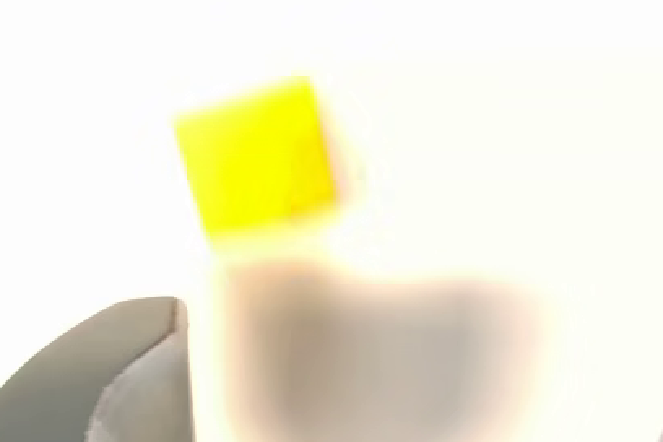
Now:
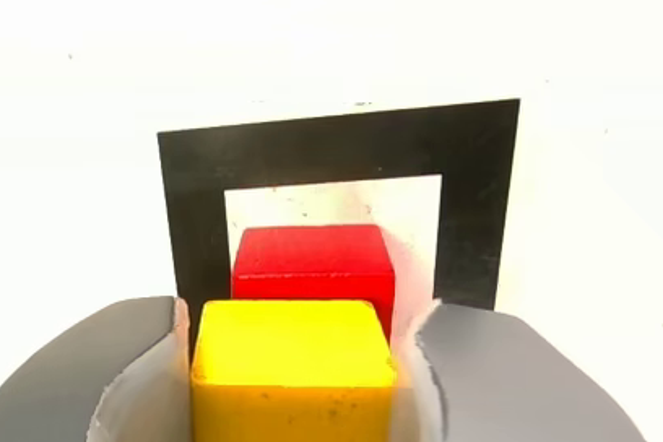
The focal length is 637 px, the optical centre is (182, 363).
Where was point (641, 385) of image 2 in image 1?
out of view
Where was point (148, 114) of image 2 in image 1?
out of view
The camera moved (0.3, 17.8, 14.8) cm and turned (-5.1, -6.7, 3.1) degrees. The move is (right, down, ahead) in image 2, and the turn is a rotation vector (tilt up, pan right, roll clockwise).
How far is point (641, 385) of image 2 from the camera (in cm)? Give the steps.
Match in image 1: out of view, so can't triangulate
Depth by eye ≈ 19.6 cm
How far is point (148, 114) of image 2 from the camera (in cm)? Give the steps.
Match in image 1: out of view, so can't triangulate
Depth by eye ≈ 18.1 cm
